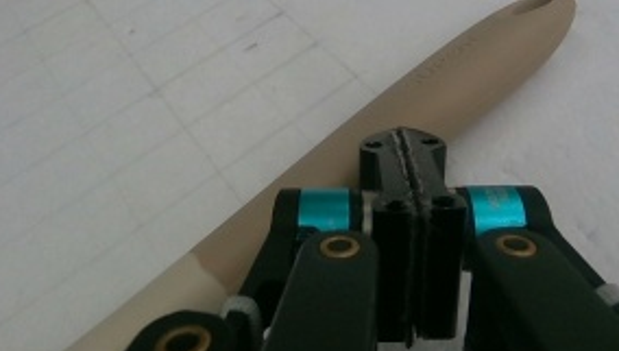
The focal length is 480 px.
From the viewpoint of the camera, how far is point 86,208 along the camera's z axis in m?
0.131

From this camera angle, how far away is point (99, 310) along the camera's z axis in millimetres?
115

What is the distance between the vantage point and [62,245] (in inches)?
4.96

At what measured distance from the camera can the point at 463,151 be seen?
119 mm

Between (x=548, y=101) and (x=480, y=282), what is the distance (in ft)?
0.261

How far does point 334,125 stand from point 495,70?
48 mm

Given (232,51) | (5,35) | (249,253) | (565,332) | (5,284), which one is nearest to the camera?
(565,332)

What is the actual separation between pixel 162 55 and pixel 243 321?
116mm

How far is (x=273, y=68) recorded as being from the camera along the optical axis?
14.5cm

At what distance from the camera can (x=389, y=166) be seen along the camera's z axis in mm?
80

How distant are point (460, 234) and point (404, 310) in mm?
15

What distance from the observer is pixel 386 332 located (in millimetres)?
76

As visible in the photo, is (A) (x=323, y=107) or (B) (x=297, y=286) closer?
(B) (x=297, y=286)

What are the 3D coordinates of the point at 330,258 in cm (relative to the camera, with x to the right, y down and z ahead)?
(0.3, 1.1, 6.4)

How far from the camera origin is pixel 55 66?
0.528ft

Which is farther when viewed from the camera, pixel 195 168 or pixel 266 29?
pixel 266 29

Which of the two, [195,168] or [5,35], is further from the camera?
[5,35]

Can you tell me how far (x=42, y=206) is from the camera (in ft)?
0.437

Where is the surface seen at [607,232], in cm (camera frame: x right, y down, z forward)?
(6.8, 1.3, 10.3)

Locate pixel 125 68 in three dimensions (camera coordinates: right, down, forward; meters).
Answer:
(-0.058, -0.034, 0.155)

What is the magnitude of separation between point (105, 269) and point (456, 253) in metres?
0.088

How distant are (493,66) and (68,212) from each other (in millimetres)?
113

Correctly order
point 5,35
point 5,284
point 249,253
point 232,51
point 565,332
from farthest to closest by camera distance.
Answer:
1. point 5,35
2. point 232,51
3. point 5,284
4. point 249,253
5. point 565,332
